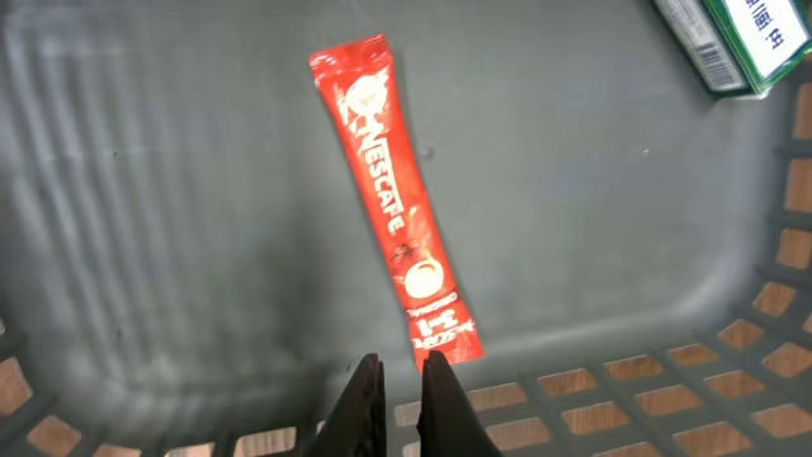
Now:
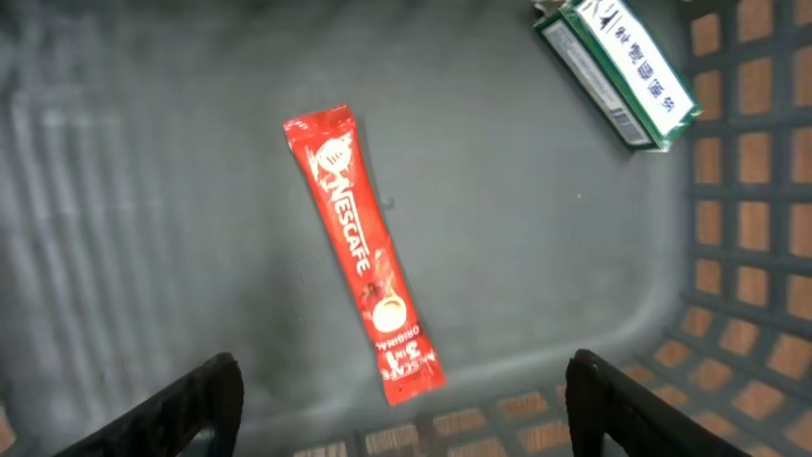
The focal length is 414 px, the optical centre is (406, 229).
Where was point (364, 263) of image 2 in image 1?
[397, 221]
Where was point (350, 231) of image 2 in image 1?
[383, 185]
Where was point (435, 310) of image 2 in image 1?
[475, 275]
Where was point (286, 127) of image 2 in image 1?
[311, 62]
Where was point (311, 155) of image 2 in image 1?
[340, 95]
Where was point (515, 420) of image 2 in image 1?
[560, 399]
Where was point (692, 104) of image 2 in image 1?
[805, 38]
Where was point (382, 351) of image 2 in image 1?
[414, 318]
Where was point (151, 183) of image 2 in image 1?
[162, 125]
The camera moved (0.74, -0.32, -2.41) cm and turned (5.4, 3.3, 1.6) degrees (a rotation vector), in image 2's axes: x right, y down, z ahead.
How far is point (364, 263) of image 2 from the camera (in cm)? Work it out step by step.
Match in image 1: (397, 221)
Lens distortion: small
With the camera's turn undone = (397, 221) rotated by (-5.4, -3.3, -1.6) degrees = (373, 261)
Disparity in x = 373 - 364 = 9 px, too small to triangulate
Estimated depth ≈ 21.1 cm
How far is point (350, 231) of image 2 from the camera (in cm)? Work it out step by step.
Match in image 1: (383, 185)
Lens distortion: small
With the camera's turn undone = (383, 185) rotated by (-5.4, -3.3, -1.6) degrees = (358, 225)
Disparity in x = 358 - 350 = 8 px, too small to triangulate
Estimated depth ≈ 20.8 cm
